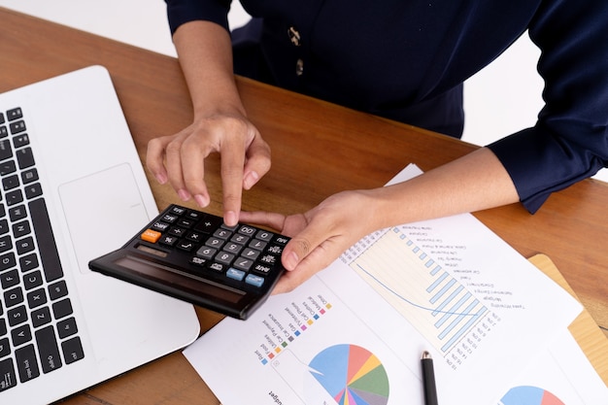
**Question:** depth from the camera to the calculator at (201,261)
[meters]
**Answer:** 0.666 m

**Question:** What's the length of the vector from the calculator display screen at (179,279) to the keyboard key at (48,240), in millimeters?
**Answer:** 155 mm

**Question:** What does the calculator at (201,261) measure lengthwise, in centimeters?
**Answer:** 17.6 cm

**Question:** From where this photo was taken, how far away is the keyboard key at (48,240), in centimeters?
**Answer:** 70.7 cm

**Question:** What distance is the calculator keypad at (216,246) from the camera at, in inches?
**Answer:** 26.8 in

